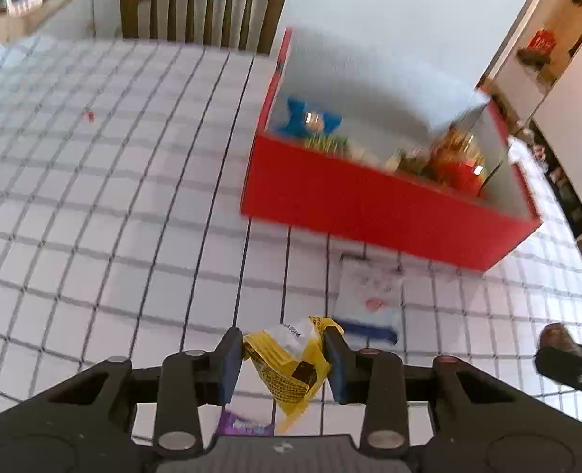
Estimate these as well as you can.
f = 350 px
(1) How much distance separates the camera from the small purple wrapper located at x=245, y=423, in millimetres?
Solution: ~232 millimetres
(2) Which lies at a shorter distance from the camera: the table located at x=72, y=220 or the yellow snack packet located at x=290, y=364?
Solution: the yellow snack packet
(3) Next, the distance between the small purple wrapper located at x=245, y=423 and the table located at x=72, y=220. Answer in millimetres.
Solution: ~239 millimetres
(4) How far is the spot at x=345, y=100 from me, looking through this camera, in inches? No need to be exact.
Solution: ~17 inches
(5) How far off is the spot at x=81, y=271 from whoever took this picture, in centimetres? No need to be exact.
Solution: ~27 centimetres
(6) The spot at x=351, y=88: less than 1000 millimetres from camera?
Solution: yep
